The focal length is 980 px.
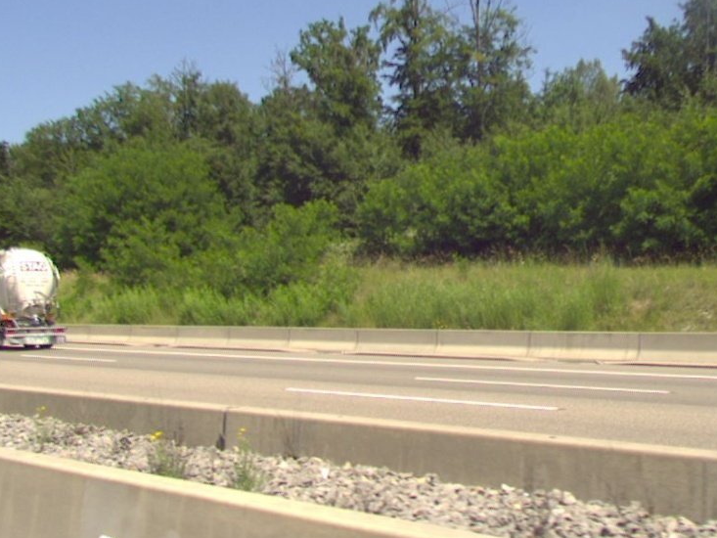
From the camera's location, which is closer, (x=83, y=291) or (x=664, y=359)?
(x=664, y=359)

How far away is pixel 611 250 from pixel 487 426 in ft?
97.6

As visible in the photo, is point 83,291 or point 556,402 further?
point 83,291

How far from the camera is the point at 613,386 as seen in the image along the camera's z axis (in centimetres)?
1859

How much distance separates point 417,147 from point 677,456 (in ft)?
222

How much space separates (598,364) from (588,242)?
16115 millimetres

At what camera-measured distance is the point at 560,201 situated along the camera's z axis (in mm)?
43300

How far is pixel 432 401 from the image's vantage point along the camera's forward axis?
51.6ft

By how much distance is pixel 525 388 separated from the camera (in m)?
18.4

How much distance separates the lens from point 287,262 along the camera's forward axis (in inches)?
1726

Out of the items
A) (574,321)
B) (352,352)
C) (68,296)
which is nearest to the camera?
(574,321)

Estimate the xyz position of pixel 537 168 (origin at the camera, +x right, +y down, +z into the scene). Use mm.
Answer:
(8136, -4383, 43985)

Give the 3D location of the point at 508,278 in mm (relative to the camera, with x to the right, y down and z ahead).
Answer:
(5784, 369, 37305)

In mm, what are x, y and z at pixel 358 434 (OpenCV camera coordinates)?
(3, 1897, 11418)

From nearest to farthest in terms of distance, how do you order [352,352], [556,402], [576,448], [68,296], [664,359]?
[576,448] < [556,402] < [664,359] < [352,352] < [68,296]

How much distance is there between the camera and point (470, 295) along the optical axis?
112 ft

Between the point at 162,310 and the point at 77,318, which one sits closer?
the point at 77,318

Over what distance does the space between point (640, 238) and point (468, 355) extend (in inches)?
512

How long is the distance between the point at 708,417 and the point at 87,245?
64.8m

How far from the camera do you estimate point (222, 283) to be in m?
47.2

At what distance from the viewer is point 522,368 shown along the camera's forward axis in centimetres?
2501

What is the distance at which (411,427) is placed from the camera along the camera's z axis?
40.2 feet

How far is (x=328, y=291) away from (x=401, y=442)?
29605 mm
